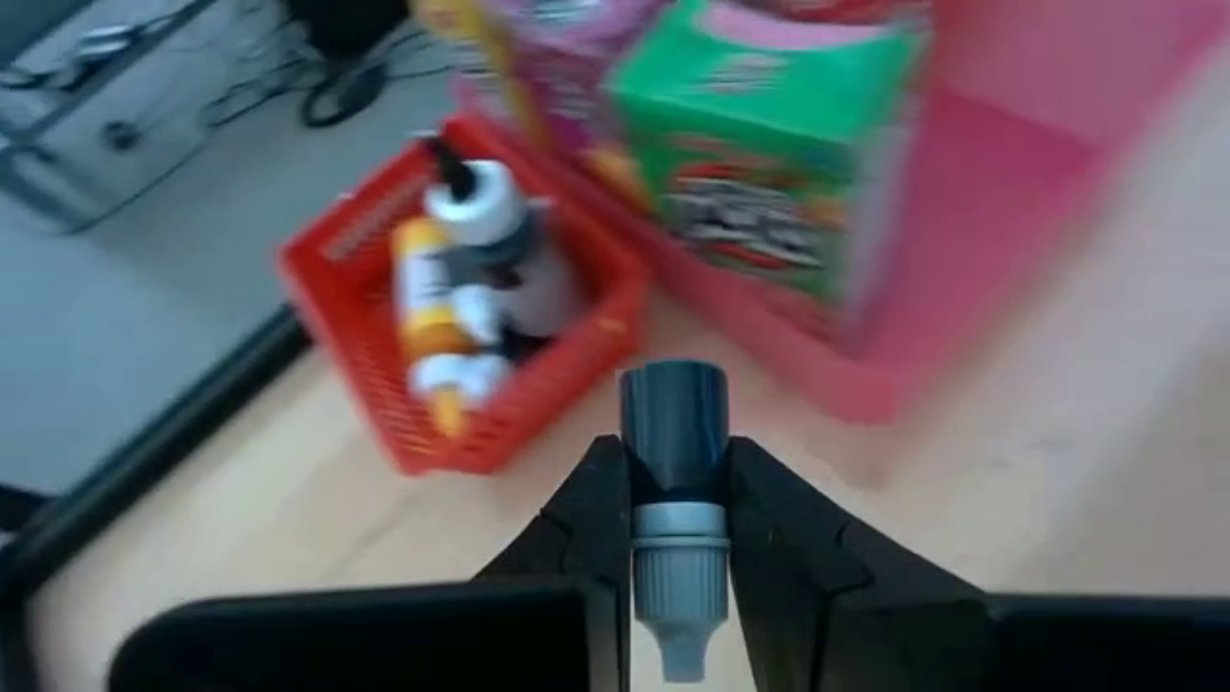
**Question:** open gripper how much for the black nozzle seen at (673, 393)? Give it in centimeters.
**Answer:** 1.7 centimetres

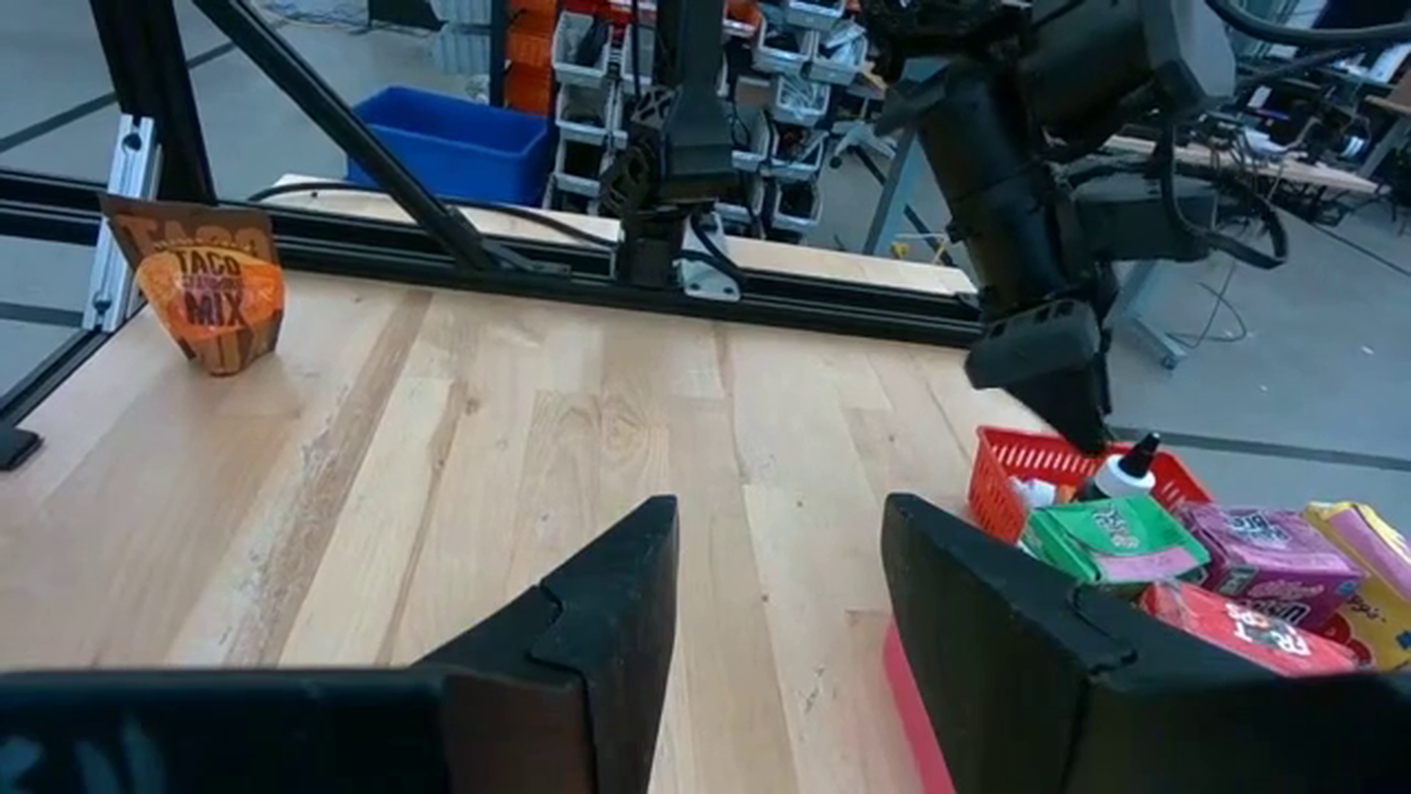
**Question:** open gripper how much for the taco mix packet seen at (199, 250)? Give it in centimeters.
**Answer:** 8.5 centimetres

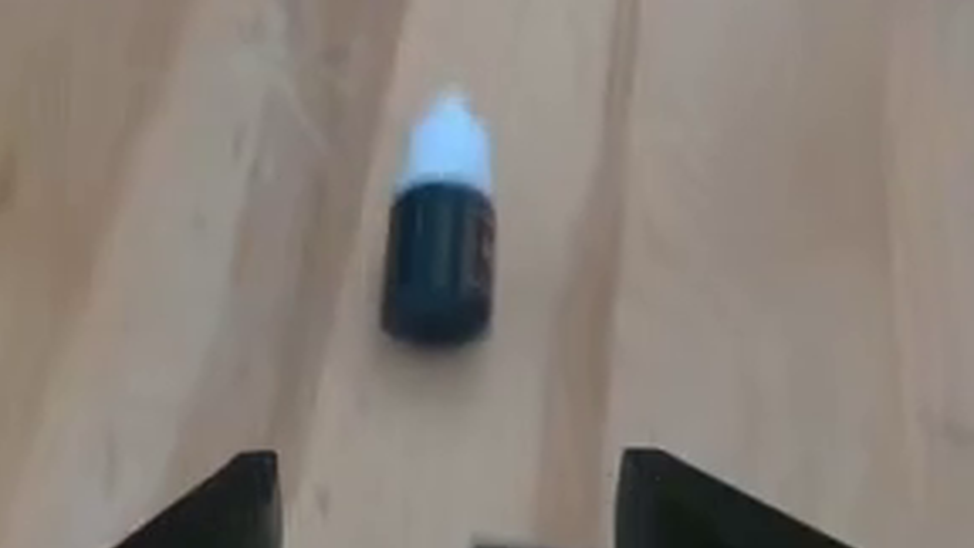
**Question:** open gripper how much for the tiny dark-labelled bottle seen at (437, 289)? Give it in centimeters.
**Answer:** 1.8 centimetres

